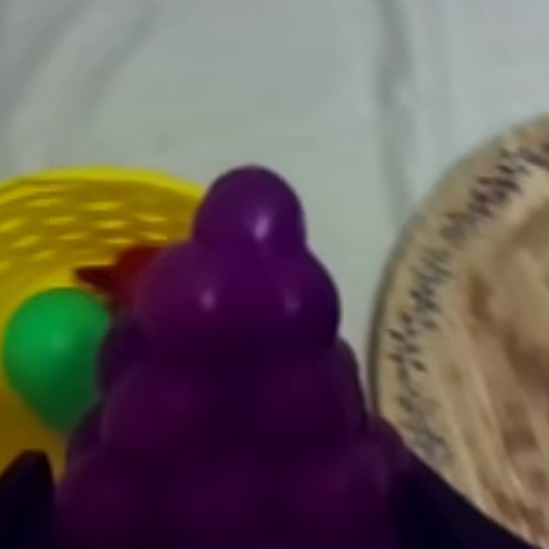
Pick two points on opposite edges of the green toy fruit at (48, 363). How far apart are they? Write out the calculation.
Actual size ≈ 7.3 cm
Edge pixels: (38, 416), (63, 288)
Size in the image = √((63 - 38)² + (416 - 288)²) = 130 px
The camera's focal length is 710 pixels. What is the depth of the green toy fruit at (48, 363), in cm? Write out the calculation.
Depth = focal length · actual size / size in the image = 710 · 7.3 / 130 = 39.9 cm
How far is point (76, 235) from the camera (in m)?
0.381
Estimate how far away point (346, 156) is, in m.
0.433
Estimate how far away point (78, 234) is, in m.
0.379
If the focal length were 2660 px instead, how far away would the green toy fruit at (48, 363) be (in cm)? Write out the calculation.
Depth = focal length · actual size / size in the image = 2660 · 7.3 / 130 = 149.4 cm
